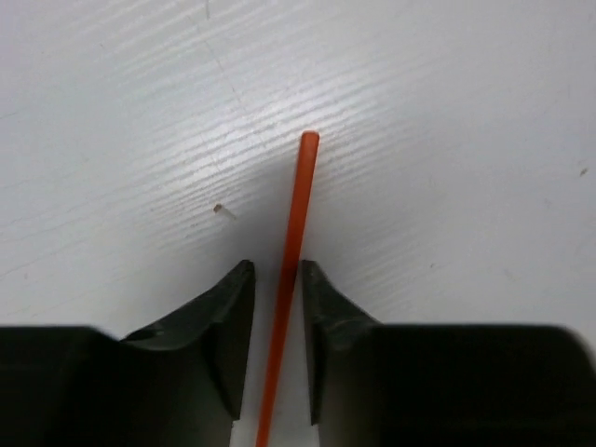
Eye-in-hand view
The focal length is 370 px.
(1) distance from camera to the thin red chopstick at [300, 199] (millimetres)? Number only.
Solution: 146
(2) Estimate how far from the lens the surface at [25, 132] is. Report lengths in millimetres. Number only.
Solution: 140
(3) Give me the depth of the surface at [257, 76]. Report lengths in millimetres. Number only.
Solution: 141
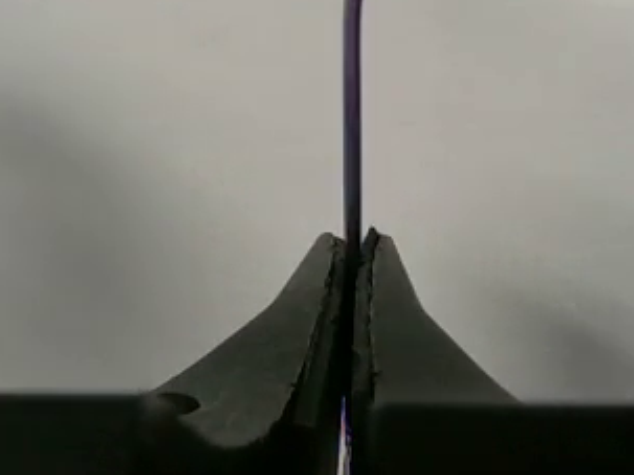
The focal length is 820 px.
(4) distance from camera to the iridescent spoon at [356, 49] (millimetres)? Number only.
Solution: 269
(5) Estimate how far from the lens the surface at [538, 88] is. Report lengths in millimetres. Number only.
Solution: 239
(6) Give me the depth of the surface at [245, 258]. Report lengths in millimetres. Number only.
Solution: 299
